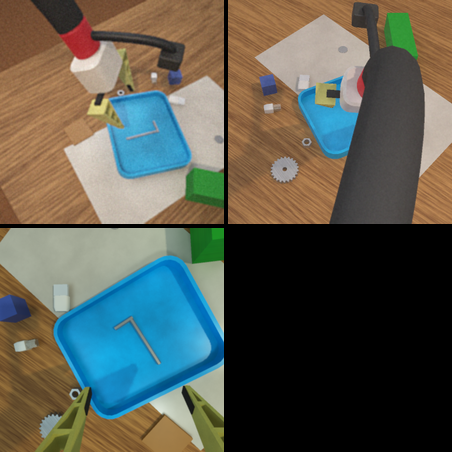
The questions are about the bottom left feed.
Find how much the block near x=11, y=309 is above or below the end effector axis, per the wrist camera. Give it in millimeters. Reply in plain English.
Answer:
That's 51 millimeters up, gripper frame.
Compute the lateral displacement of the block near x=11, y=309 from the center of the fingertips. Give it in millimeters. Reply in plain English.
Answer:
It comes to 165 millimeters to the left.
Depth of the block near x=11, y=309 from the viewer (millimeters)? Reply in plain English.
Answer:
Approximately 202 millimeters.
